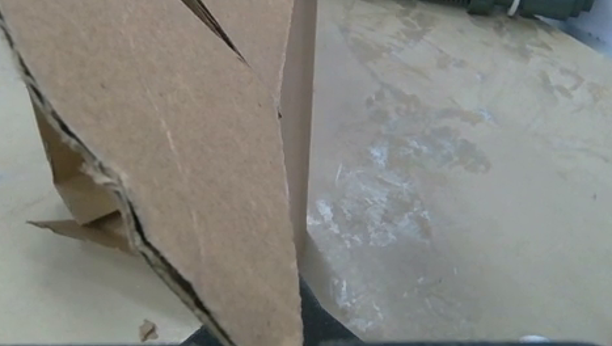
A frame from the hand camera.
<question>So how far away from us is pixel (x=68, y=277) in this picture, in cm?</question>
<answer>about 43.3 cm</answer>
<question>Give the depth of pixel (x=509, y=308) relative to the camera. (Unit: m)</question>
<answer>about 0.394 m</answer>
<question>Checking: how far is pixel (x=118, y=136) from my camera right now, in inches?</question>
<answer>about 2.5 in</answer>
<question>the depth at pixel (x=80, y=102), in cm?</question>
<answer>about 6.0 cm</answer>
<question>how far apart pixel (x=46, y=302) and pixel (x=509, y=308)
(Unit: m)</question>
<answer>about 0.334 m</answer>
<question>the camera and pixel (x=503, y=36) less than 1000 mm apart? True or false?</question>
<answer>true</answer>
